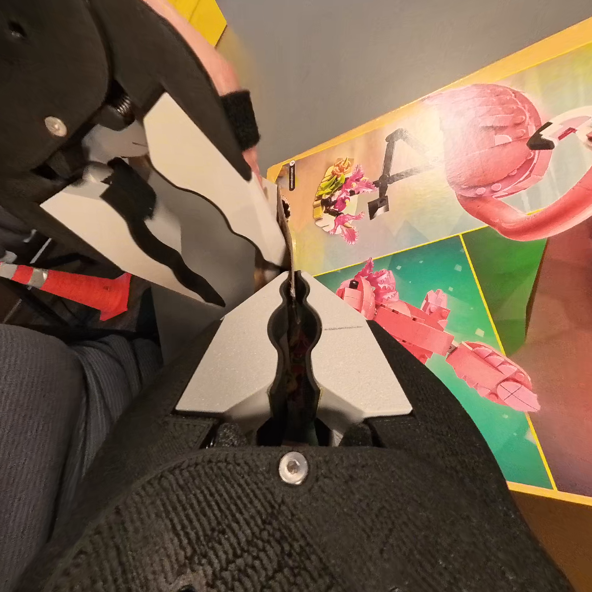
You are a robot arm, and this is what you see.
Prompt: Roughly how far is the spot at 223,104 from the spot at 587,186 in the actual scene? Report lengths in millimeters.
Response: The spot at 223,104 and the spot at 587,186 sit about 143 mm from each other.

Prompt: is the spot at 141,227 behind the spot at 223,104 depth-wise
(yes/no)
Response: yes

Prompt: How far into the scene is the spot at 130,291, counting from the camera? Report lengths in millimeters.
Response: The depth of the spot at 130,291 is 1759 mm.

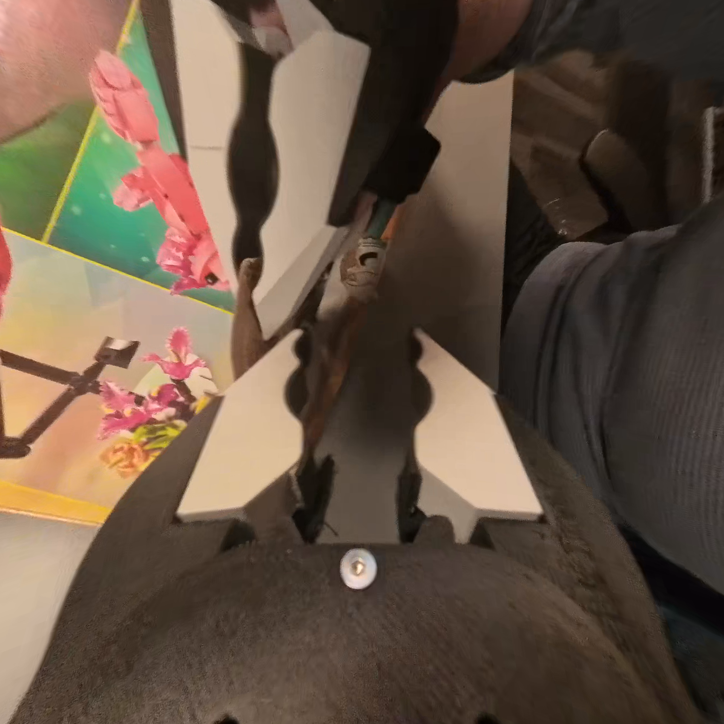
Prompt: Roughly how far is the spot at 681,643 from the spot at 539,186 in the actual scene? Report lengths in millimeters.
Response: The spot at 681,643 and the spot at 539,186 sit about 1601 mm from each other.

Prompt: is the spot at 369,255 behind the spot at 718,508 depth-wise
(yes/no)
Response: no

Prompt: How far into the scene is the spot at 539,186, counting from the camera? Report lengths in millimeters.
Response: The depth of the spot at 539,186 is 1182 mm.

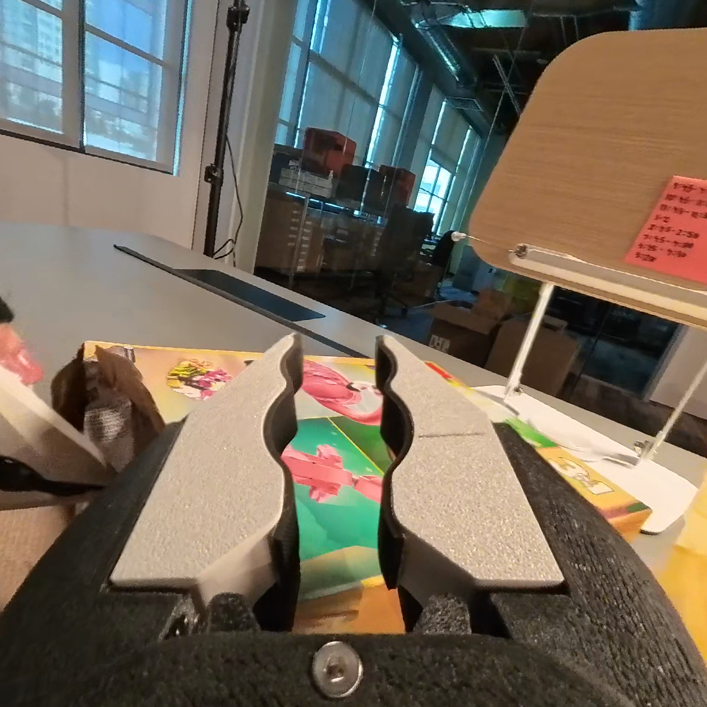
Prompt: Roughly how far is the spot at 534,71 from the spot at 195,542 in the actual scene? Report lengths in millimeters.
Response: The spot at 534,71 and the spot at 195,542 sit about 5965 mm from each other.

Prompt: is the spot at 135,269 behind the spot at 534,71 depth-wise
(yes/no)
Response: no

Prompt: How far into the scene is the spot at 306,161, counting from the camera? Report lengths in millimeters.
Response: The depth of the spot at 306,161 is 3972 mm.

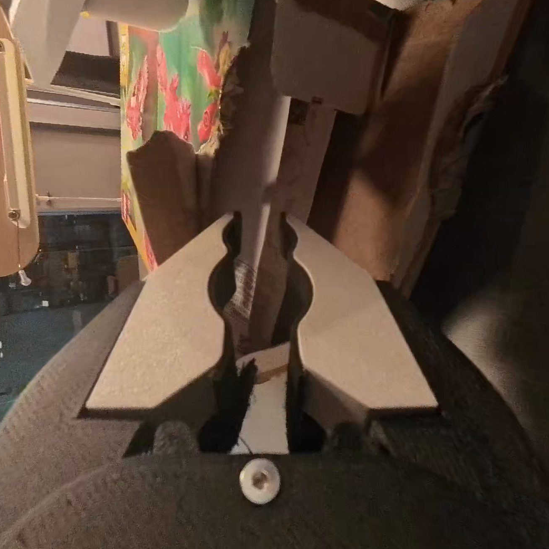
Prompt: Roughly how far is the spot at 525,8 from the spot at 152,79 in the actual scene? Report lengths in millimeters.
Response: The spot at 525,8 and the spot at 152,79 sit about 199 mm from each other.

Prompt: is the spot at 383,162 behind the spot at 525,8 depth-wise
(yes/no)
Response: yes

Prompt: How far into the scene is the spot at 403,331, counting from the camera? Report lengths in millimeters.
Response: The depth of the spot at 403,331 is 83 mm.

